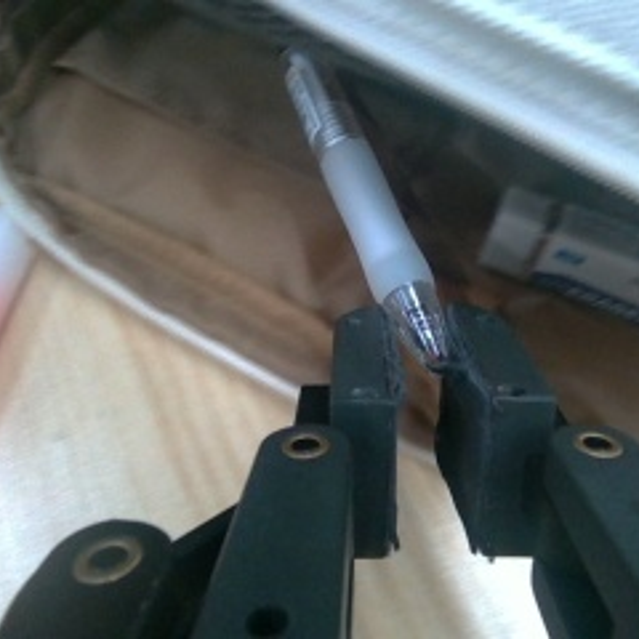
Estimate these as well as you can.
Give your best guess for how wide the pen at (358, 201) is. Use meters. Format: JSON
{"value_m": 0.010}
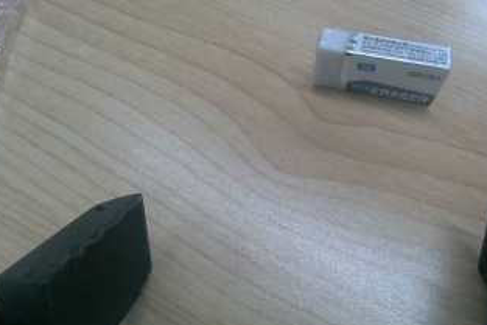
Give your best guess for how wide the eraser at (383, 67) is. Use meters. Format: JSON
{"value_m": 0.019}
